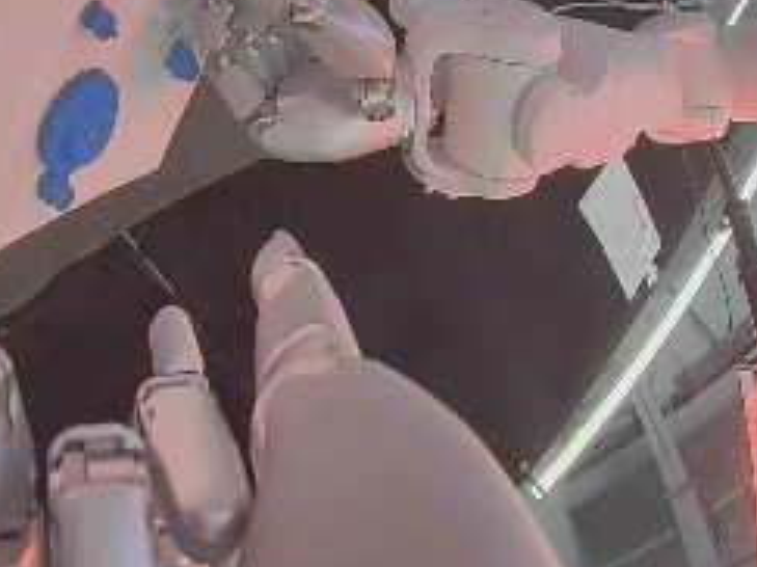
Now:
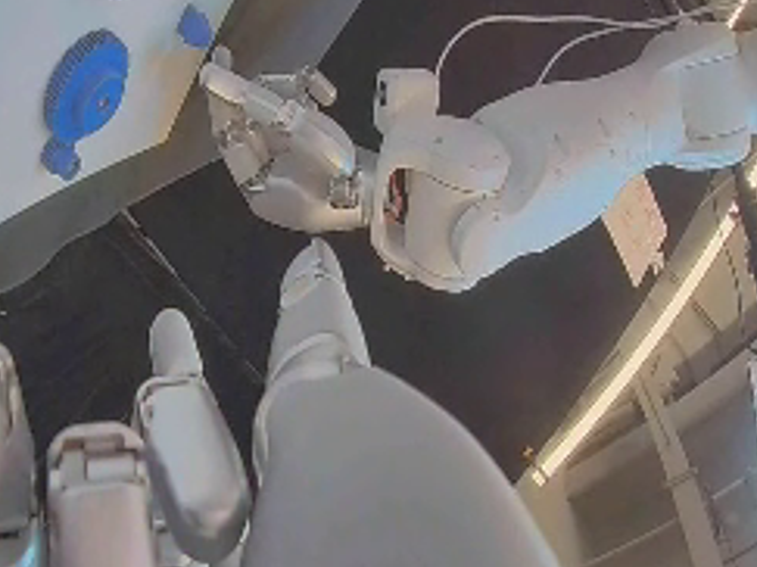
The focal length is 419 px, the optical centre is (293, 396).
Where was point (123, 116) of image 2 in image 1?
[115, 148]
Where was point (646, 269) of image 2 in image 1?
[640, 282]
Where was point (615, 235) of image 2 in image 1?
[608, 250]
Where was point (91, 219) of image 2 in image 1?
[89, 243]
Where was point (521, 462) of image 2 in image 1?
[519, 474]
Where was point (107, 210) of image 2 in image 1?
[104, 233]
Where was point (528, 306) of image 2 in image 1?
[521, 321]
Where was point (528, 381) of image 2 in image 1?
[522, 396]
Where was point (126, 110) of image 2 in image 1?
[117, 142]
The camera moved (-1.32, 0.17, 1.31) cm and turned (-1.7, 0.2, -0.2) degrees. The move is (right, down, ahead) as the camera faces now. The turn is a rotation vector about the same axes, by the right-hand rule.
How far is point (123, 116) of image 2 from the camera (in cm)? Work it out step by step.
Match in image 1: (115, 148)
Lens distortion: too large to triangulate
Depth ≈ 28.2 cm
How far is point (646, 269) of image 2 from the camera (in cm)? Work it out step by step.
Match in image 1: (640, 282)
Lens distortion: too large to triangulate
Depth ≈ 95.2 cm
